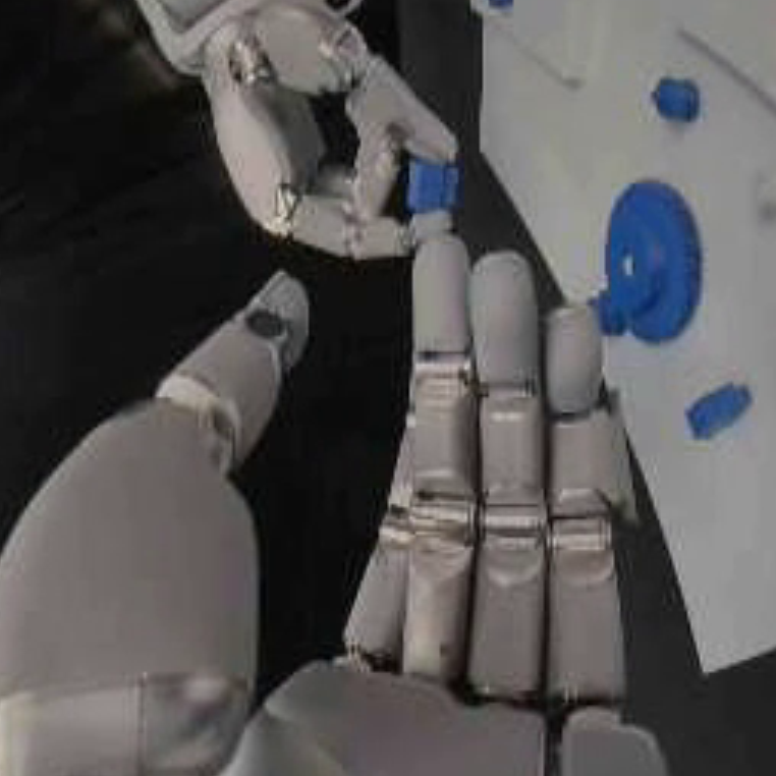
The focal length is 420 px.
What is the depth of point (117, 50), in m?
1.171
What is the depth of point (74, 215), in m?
1.689
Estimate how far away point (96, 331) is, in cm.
123.6
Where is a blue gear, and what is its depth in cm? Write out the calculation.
Pixel: (655, 267)
Edges: (643, 338), (665, 184)
Apparent size = √((665 - 643)² + (338 - 184)²) = 156 px
Real size ≈ 5.9 cm
Distance from the camera = focal length × real size / apparent size = 420 × 5.9 / 156 = 15.9 cm
